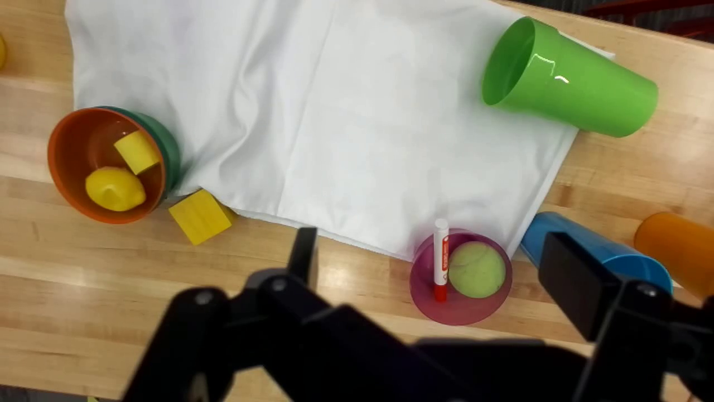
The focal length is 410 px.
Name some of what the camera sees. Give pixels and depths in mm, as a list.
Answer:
- white marker (440, 257): 465 mm
- orange bowl (92, 146): 450 mm
- lemon (115, 188): 425 mm
- green bowl (170, 153): 427 mm
- yellow cube (201, 217): 454 mm
- magenta bowl (446, 314): 497 mm

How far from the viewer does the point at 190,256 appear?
1.699 ft

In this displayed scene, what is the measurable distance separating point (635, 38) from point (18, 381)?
2.932 ft

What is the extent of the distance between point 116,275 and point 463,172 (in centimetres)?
45.4

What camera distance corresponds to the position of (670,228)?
1.563 ft

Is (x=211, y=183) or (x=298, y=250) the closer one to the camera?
(x=298, y=250)

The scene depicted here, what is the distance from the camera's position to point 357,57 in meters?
0.446

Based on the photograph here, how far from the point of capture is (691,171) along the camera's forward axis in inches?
19.31

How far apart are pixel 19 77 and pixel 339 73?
350mm

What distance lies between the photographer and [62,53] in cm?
44.0

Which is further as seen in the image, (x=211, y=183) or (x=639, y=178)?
(x=639, y=178)

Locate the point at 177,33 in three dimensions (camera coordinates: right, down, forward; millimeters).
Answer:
(-189, -176, 431)

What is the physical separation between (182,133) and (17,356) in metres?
0.402

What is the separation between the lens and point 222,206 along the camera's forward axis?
1.498ft

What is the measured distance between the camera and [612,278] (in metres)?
0.126

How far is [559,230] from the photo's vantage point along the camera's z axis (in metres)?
0.456

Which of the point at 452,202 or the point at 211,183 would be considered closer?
the point at 211,183

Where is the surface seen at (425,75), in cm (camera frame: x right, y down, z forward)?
(7.5, -13.9, 45.3)
